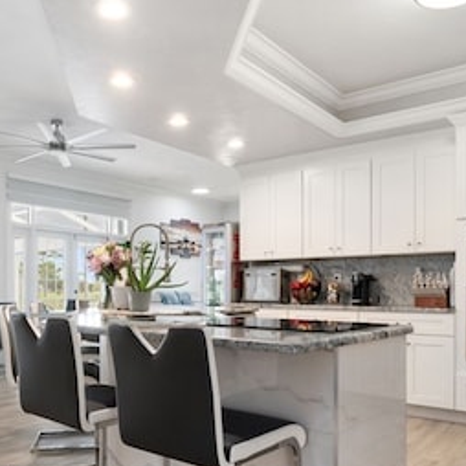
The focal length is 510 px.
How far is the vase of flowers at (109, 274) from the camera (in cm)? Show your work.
Opposite edges: (108, 241), (108, 308)
True size ≈ 36.8 cm
Size in pixels = 308 − 241 = 67 px
Distance = focal length × true size ÷ size in pixels = 510 × 36.8 ÷ 67 = 280.1 cm
